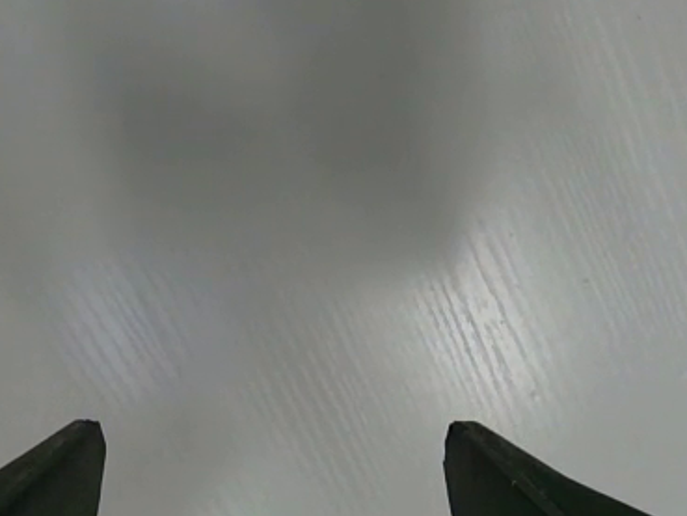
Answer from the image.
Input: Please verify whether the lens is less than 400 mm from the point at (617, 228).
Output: yes
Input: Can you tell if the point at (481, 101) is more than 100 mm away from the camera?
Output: yes
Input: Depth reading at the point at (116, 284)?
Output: 245 mm
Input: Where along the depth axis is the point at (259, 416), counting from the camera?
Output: 256 mm
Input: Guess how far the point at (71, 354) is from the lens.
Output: 252 mm
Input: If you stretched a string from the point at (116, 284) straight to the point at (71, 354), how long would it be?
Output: 33 mm
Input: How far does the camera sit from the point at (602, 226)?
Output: 237 mm
